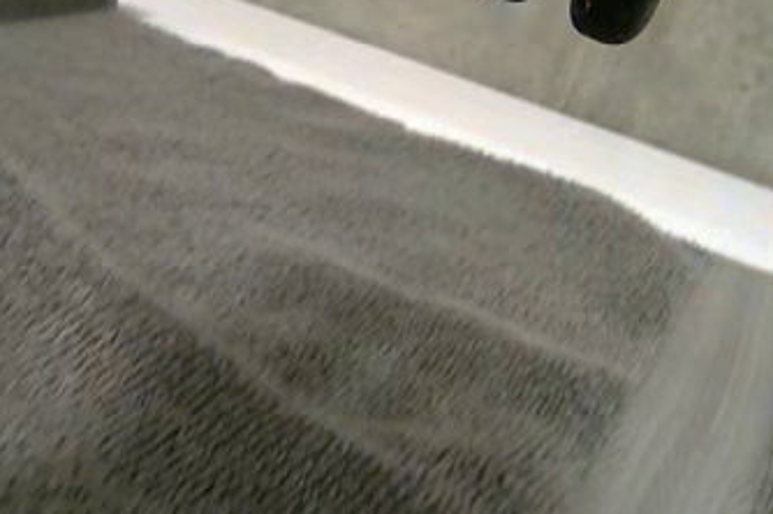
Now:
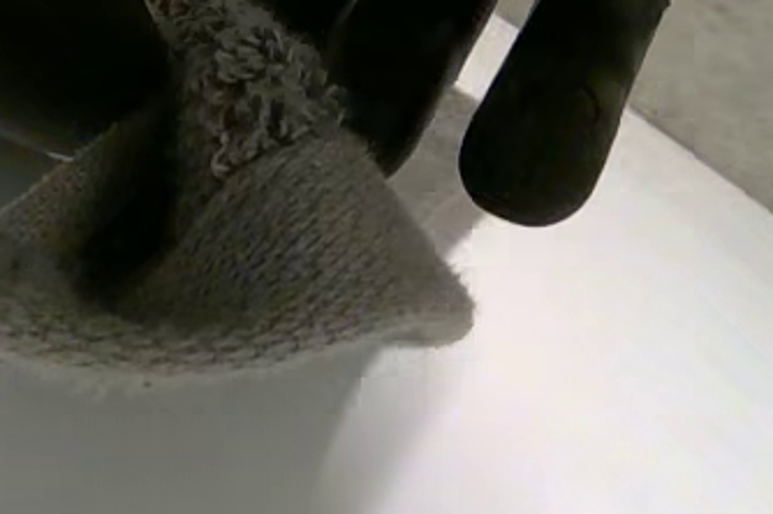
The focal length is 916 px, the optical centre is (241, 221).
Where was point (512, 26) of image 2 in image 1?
out of view
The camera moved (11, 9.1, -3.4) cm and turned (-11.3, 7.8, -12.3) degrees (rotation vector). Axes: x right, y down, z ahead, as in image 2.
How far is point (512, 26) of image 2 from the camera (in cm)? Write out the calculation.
Match in image 1: out of view, so can't triangulate
Depth ≈ 65.1 cm
